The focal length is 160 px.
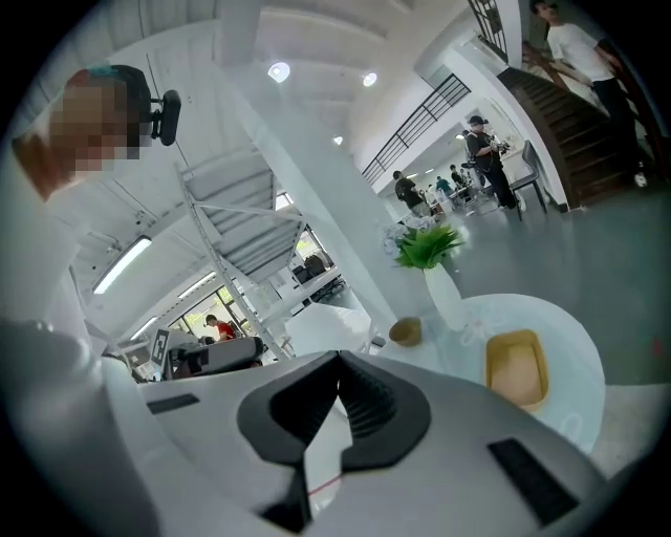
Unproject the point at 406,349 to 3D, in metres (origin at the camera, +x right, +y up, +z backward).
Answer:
(0.221, -0.251, -0.456)

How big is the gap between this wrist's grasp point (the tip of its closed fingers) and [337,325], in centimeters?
121.8

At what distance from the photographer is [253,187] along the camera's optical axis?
1.005 meters

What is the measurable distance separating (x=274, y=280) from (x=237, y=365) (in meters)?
5.061

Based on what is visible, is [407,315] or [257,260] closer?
[407,315]

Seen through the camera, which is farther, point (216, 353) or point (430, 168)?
point (430, 168)

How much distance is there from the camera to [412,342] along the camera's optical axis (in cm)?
44.6

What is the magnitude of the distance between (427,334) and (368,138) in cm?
649.3

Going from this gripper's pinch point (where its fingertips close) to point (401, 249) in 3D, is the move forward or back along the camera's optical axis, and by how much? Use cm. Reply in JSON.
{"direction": "forward", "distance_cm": 26.3}

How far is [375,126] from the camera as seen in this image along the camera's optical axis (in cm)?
409.0

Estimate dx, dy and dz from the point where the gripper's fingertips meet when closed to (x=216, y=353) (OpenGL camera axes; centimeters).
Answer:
(-13.1, -4.1, -3.6)

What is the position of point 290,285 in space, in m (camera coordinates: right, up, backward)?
(-1.493, -0.456, -4.954)

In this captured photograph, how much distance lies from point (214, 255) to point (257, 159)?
673mm

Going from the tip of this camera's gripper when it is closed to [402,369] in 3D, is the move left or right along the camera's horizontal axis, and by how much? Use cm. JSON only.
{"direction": "right", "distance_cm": 4.1}

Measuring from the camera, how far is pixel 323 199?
1.730 ft

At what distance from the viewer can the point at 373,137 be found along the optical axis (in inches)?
180.03

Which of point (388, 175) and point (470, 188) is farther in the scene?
point (388, 175)

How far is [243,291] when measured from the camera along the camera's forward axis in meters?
4.489

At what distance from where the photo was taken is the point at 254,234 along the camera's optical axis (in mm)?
820

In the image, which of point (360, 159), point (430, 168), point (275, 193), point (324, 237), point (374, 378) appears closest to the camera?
point (374, 378)

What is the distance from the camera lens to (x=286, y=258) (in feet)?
6.227

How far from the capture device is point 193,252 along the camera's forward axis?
2.585m

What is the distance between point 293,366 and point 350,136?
6.357 meters

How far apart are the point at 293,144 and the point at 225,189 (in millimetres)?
637

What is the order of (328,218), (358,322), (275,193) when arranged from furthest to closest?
1. (275,193)
2. (358,322)
3. (328,218)

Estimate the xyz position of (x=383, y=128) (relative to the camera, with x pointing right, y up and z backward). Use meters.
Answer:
(1.556, 4.879, -4.199)

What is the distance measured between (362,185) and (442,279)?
0.473 metres
